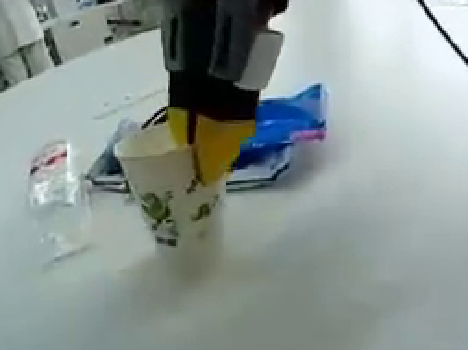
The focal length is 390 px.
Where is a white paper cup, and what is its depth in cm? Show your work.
Position in the image: (182, 212)
Opposite edges: (150, 128), (209, 256)
Size in pixels = sqrt((209 - 150)^2 + (256 - 128)^2) = 141 px
True size ≈ 9.5 cm
Depth = focal length * true size / size in pixels = 390 * 9.5 / 141 = 26.3 cm
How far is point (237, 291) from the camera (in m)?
0.253
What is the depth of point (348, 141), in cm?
37.0
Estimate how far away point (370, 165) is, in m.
0.332
